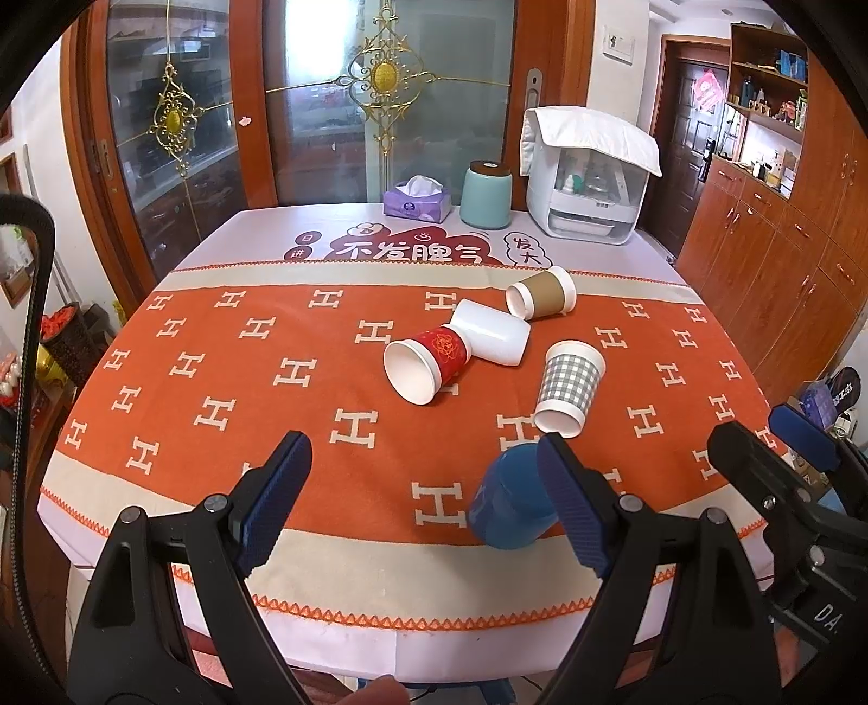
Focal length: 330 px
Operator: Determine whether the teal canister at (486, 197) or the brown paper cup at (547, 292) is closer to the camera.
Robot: brown paper cup
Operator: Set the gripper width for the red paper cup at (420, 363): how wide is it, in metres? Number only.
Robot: 0.062
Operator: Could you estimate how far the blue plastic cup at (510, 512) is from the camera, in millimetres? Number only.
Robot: 201
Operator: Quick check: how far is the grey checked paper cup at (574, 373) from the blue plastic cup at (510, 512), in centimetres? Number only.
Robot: 18.0
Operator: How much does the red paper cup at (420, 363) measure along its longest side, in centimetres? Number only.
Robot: 9.6
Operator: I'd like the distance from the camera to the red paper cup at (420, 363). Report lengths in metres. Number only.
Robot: 0.348
